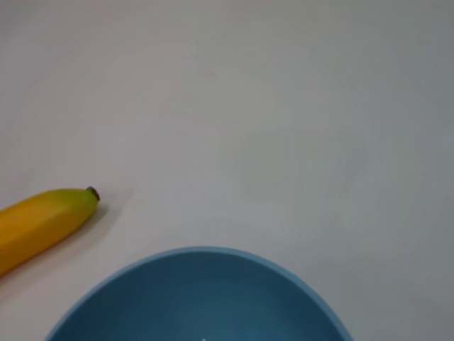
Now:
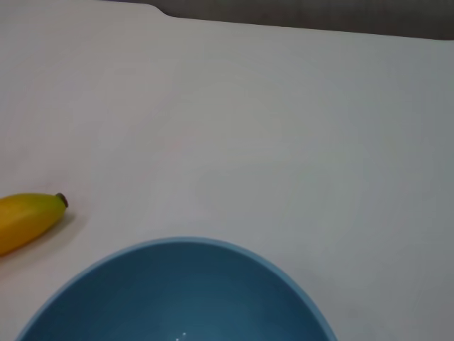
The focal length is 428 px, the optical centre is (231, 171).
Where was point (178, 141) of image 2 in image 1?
[206, 123]
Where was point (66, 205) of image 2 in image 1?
[98, 199]
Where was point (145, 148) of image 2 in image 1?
[173, 133]
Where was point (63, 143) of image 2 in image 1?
[88, 134]
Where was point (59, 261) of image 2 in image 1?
[96, 257]
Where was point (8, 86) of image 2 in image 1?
[28, 78]
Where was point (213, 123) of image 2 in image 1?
[241, 101]
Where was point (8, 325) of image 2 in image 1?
[50, 327]
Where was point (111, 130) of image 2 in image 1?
[136, 116]
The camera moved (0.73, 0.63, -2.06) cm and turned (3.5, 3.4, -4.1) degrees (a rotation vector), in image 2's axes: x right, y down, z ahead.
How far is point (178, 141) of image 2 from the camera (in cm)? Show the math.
In image 1: (206, 123)
Lens distortion: small
Without the rotation = (206, 123) rotated by (-3.5, -3.4, 4.1) degrees = (183, 147)
Shift in y = 147 − 141 = 6 px, too small to triangulate
Estimated depth ≈ 38.8 cm
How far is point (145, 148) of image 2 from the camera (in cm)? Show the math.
In image 1: (173, 133)
Lens distortion: small
Without the rotation = (173, 133) rotated by (-3.5, -3.4, 4.1) degrees = (149, 154)
Shift in y = 154 − 148 = 6 px, too small to triangulate
Estimated depth ≈ 38.9 cm
